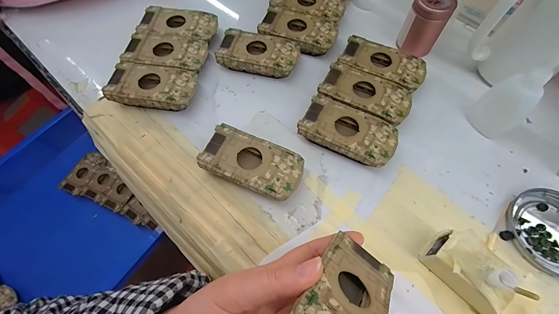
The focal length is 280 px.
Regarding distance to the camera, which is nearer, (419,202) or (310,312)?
(310,312)

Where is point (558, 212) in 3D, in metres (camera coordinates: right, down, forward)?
(0.268, 0.053, 0.264)

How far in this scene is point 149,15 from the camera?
1.177 ft

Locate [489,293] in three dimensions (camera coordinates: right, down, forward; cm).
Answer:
(15.8, 10.2, 20.6)

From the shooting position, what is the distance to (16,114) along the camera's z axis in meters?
1.086

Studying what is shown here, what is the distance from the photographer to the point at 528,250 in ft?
0.811

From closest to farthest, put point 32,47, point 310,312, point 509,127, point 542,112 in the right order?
point 310,312, point 509,127, point 542,112, point 32,47

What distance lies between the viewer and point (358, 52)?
12.85 inches

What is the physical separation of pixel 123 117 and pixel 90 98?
0.056m

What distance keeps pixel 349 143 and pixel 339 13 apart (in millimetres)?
199

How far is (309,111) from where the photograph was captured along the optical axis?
28.9cm

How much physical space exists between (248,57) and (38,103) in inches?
47.40

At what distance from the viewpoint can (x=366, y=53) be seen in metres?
0.327

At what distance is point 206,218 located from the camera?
0.257 metres

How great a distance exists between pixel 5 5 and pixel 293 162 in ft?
1.520

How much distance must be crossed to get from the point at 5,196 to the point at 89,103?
445mm

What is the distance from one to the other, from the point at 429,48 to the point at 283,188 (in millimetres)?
266

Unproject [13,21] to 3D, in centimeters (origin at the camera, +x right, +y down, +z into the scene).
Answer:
(-37.6, -19.1, 38.9)

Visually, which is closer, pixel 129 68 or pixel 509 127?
pixel 509 127

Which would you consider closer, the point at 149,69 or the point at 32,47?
the point at 149,69

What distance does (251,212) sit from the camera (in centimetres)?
26.5

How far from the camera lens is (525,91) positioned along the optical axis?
0.257 metres

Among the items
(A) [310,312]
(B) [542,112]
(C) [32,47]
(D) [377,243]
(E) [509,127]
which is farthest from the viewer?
(C) [32,47]
